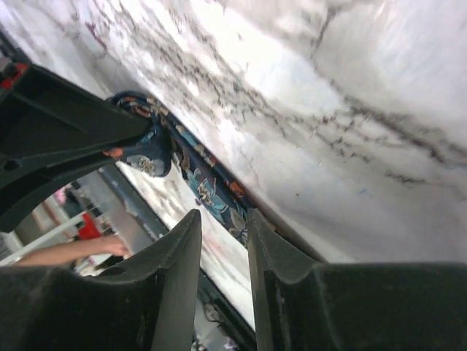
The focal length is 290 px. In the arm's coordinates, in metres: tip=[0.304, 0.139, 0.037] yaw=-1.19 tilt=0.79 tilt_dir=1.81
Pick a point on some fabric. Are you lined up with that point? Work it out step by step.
Fabric: at (169, 142)
Spot straight below the gripper: (255, 190)
Error right in the picture ~ -0.065 m
Error up in the picture ~ 0.004 m
Picture right, in the arm's axes = (cos(yaw), sin(yaw)) = (cos(-1.19), sin(-1.19)) = (0.372, -0.928)
Picture up, in the arm's axes = (-sin(yaw), cos(yaw)) = (0.928, 0.372)
Move = error right * picture right + error up * picture up = -0.065 * (0.372, -0.928) + 0.004 * (0.928, 0.372) = (-0.020, 0.062) m
Goal = tip + move = (0.304, 0.139) + (-0.020, 0.062) = (0.284, 0.201) m
Length of the move = sqrt((-0.020)**2 + 0.062**2) = 0.065 m
Lined up (within 0.02 m)? 0.065 >= 0.02, so no
